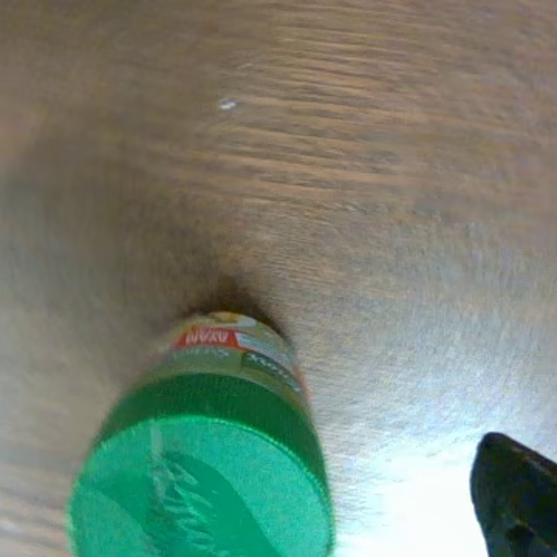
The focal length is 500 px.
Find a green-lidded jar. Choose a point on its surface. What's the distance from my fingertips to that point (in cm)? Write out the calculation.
Where the fingertips would meet: at (212, 461), depth ~ 9.5 cm
Green-lidded jar: at (203, 486), depth ~ 11.5 cm
Ahead = object depth - fingertip depth = 11.5 - 9.5 = 2.0 cm
Right of the fingertips ~ -0.2 cm
Down from the fingertips ~ 1.3 cm
Distance = sqrt(ahead**2 + right**2 + down**2) = sqrt(2.0**2 + (-0.2)**2 + 1.3**2) = 2.4 cm
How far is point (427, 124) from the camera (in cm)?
17.2
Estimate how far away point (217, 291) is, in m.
0.19
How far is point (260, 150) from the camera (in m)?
0.18
